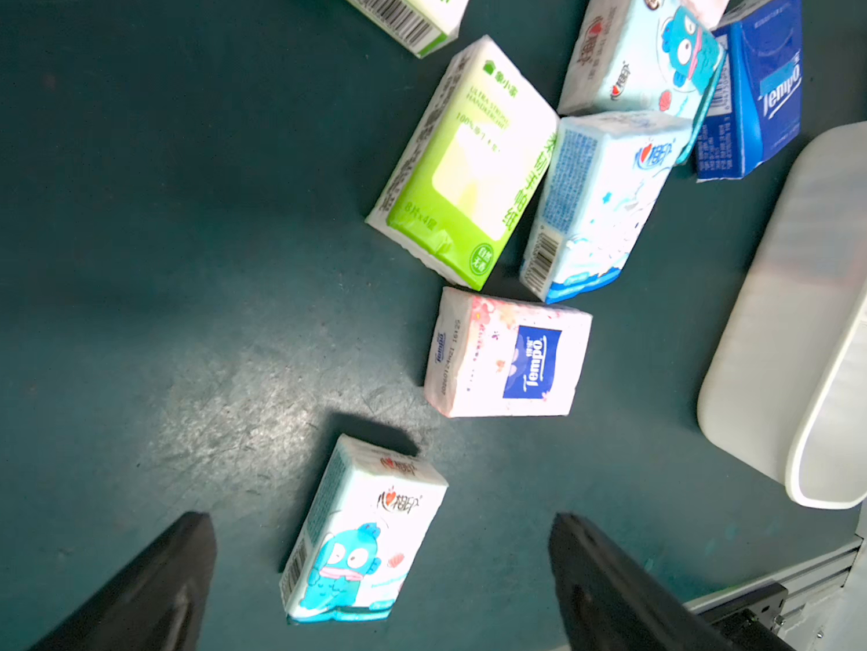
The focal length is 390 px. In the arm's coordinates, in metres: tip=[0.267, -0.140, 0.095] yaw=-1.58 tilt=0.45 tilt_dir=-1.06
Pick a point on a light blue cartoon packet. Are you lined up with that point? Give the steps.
Light blue cartoon packet: at (379, 494)
Spot straight below the gripper: (310, 396)
Offset right in the image ≈ 0.022 m
Offset up in the image ≈ -0.035 m
Image right, in the arm's axes = (cos(yaw), sin(yaw)) = (cos(-1.58), sin(-1.58)) = (-0.009, -1.000)
Image up, in the arm's axes = (-sin(yaw), cos(yaw)) = (1.000, -0.009)
Move = offset right × image right + offset up × image up = 0.022 × (-0.009, -1.000) + (-0.035) × (1.000, -0.009) = (-0.035, -0.022) m
Target = tip + move = (0.267, -0.140) + (-0.035, -0.022) = (0.232, -0.162) m
Distance to move = √((-0.035)² + (-0.022)²) = 0.041 m
Lined up (within 0.02 m)? 0.041 ≥ 0.02, so no
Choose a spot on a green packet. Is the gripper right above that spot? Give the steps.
Green packet: at (472, 167)
Spot straight below the gripper: (310, 396)
Offset right in the image ≈ 0.058 m
Offset up in the image ≈ 0.088 m
Image right, in the arm's axes = (cos(yaw), sin(yaw)) = (cos(-1.58), sin(-1.58)) = (-0.009, -1.000)
Image up, in the arm's axes = (-sin(yaw), cos(yaw)) = (1.000, -0.009)
Move = offset right × image right + offset up × image up = 0.058 × (-0.009, -1.000) + 0.088 × (1.000, -0.009) = (0.087, -0.059) m
Target = tip + move = (0.267, -0.140) + (0.087, -0.059) = (0.354, -0.199) m
Distance to move = √(0.087² + (-0.059)²) = 0.105 m
Lined up (within 0.02 m)? 0.105 ≥ 0.02, so no
